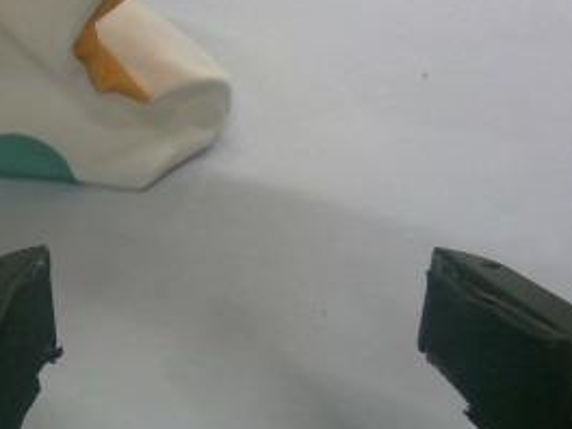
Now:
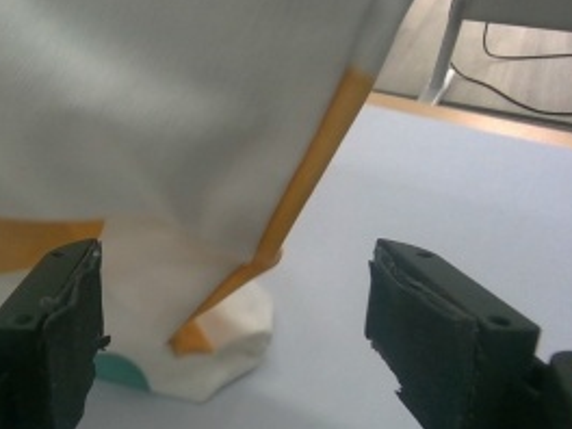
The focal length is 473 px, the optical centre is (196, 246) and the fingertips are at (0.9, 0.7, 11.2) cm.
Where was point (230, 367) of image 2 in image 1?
[178, 142]
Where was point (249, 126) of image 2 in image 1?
out of view
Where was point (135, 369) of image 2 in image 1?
[52, 153]
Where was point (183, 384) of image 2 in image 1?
[116, 167]
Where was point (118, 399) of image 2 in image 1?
[33, 198]
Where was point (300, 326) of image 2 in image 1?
[265, 100]
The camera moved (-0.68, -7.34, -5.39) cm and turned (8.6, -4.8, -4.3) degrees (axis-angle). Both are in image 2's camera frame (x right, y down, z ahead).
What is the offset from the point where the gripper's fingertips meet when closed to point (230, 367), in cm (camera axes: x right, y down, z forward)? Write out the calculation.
Same point in image 1: (178, 142)
Lens distortion: small
Corrected for the turn = (178, 142) rotated by (-8.6, 4.8, 4.3) degrees = (223, 215)
Parallax in y = 215 - 367 = -152 px
Pixels from centre = 215 - 246 = -31 px
Depth = (focal length * move down - pixels from centre * move ahead) / parallax = (473 * (-7.34) - (-31) * (-5.39)) / (-152) = (-3471.82 - 167.09) / (-152) = -3638.91 / (-152) = 23.9 cm
Right of the camera = (x - centre x) * depth / focal length = (230 - 196) * 23.9 / 473 = 1.7 cm
Down from the camera = (y - centre y) * depth / focal length = (367 - 246) * 23.9 / 473 = 6.1 cm
Offset = (right, down, depth) - fingertips = (1.7, 6.1, 23.9) - (0.9, 0.7, 11.2) = (0.8, 5.4, 12.7) cm
Between the fingers? no
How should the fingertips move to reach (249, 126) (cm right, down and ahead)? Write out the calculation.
Same point in image 1: out of view, so can't triangulate
Depth by eye: about 12.5 cm
Right of the camera = (x - centre x) * depth / focal length = (249 - 196) * 12.5 / 473 = 1.4 cm
Down from the camera = (y - centre y) * depth / focal length = (126 - 246) * 12.5 / 473 = -3.2 cm
Offset = (right, down, depth) - fingertips = (1.4, -3.2, 12.5) - (0.9, 0.7, 11.2) = (0.5, -3.9, 1.3) cm
Between the fingers? no
